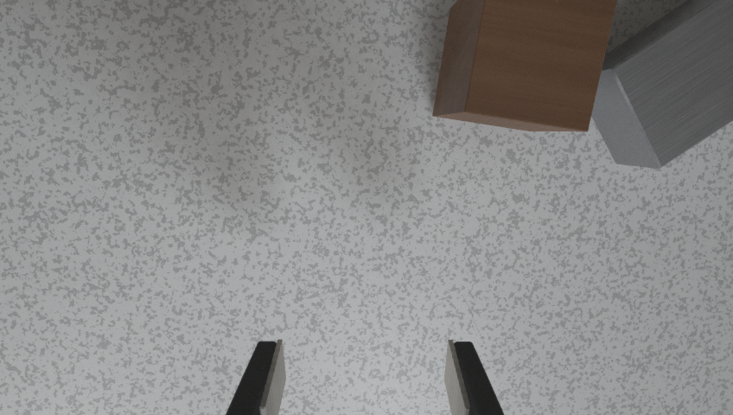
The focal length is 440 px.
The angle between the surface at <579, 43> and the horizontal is 0 degrees.
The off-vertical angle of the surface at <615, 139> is 0 degrees.
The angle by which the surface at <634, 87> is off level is 0 degrees.
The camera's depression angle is 79 degrees.
